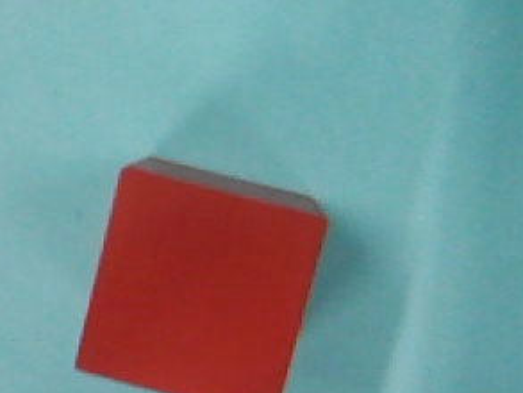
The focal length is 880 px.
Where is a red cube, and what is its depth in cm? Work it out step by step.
Position in the image: (206, 270)
Edges: (100, 259), (302, 313)
Span in the image = sqrt((302 - 100)^2 + (313 - 259)^2) = 209 px
Real span ≈ 3.4 cm
Distance from the camera = focal length * real span / span in the image = 880 * 3.4 / 209 = 14.3 cm
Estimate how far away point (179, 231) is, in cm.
14.4
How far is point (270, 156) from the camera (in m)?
0.19
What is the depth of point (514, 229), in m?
0.18
